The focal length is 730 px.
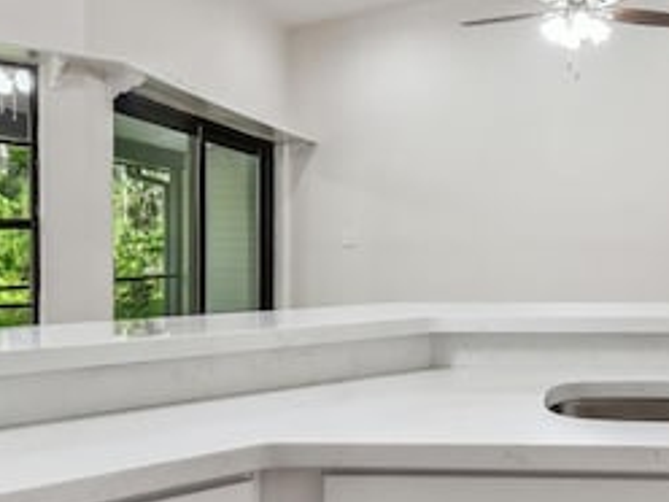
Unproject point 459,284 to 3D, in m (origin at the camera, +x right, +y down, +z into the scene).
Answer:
(0.84, 0.22, 4.75)

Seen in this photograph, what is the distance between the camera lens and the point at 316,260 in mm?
5107

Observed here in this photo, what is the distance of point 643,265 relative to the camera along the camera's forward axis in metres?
4.31

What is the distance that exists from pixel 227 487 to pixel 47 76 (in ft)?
8.53

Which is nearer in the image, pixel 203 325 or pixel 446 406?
pixel 446 406

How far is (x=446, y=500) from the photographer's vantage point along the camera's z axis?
88 centimetres

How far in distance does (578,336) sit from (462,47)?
376 cm

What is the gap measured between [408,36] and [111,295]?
2.62m

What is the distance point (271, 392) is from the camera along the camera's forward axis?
4.18 ft

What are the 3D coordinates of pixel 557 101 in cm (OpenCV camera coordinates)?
(145, -98, 456)

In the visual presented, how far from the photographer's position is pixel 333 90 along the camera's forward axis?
16.6 feet

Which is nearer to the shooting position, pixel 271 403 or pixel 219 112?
pixel 271 403

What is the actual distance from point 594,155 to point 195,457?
4098 millimetres

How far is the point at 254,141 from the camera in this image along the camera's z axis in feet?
16.3

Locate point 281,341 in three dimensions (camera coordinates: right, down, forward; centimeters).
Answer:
(-7, 15, 129)

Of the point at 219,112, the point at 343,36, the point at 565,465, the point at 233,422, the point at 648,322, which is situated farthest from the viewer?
the point at 343,36

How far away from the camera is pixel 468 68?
4.76 m

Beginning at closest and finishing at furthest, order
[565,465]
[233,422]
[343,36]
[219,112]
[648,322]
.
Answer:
[565,465] → [233,422] → [648,322] → [219,112] → [343,36]

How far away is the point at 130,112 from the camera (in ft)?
11.6

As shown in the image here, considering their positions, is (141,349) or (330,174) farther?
(330,174)

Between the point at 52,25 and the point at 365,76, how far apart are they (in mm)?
2301

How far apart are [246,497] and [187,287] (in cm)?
314

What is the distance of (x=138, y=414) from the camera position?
1151 mm
